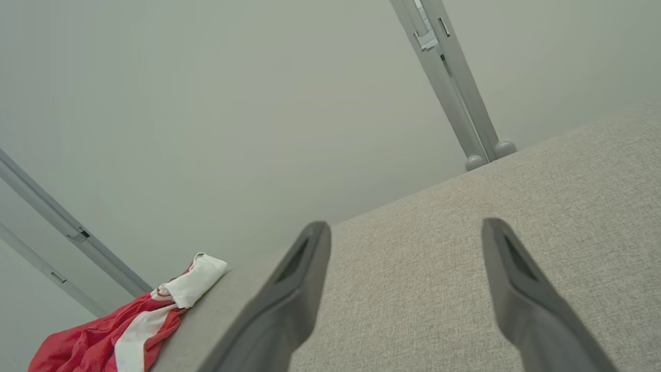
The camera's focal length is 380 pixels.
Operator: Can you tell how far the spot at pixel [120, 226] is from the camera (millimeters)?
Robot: 1067 mm
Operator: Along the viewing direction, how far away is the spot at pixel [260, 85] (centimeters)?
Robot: 78.7 cm
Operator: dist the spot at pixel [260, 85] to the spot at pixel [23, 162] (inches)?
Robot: 26.2 in
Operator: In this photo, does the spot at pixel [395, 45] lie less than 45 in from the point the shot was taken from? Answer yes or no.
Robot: yes
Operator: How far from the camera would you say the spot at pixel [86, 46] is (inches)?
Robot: 32.9 in
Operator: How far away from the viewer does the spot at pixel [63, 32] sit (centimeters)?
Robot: 83.2 cm
